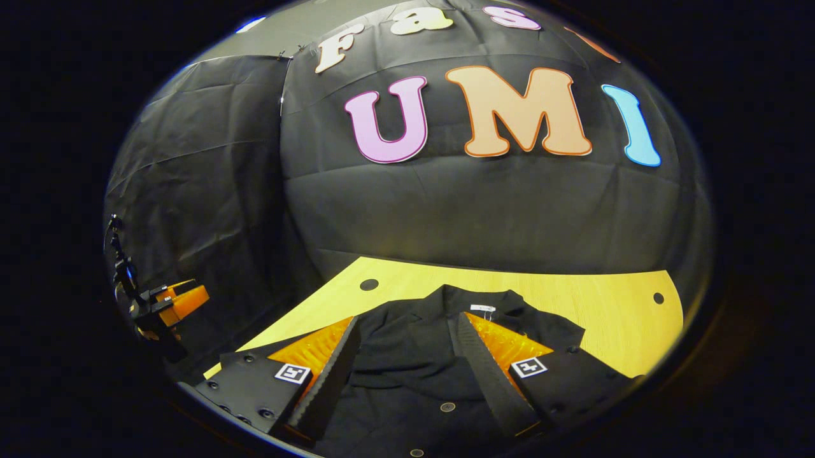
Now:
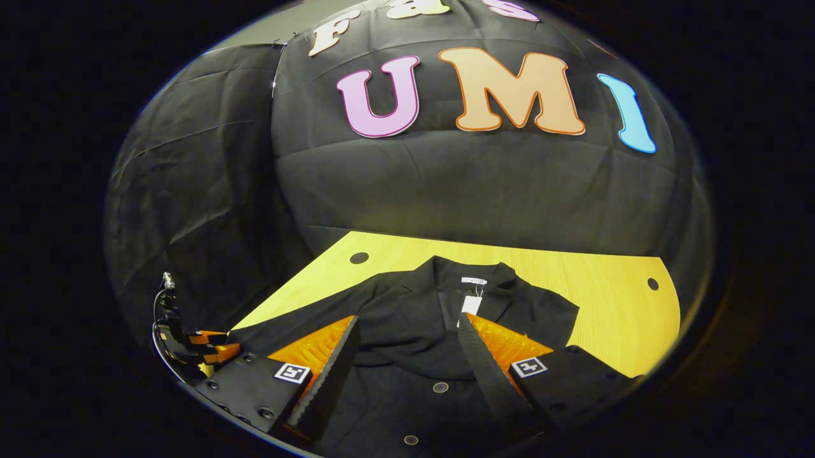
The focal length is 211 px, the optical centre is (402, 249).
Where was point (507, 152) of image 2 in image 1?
[516, 177]
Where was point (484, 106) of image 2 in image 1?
[492, 130]
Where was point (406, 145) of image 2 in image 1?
[416, 172]
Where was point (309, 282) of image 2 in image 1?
[319, 307]
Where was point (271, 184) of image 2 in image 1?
[281, 205]
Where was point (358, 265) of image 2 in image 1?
[368, 292]
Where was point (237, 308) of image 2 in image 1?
[246, 326]
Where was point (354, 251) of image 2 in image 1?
[364, 277]
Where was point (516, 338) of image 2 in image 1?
on the gripper
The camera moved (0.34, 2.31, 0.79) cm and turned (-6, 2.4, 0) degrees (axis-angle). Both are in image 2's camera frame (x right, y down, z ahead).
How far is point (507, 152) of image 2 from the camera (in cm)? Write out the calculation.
Same point in image 1: (516, 177)
Lens distortion: too large to triangulate
Depth by eye ≈ 43.8 cm
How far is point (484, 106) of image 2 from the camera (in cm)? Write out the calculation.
Same point in image 1: (492, 130)
Lens distortion: too large to triangulate
Depth by eye ≈ 38.6 cm
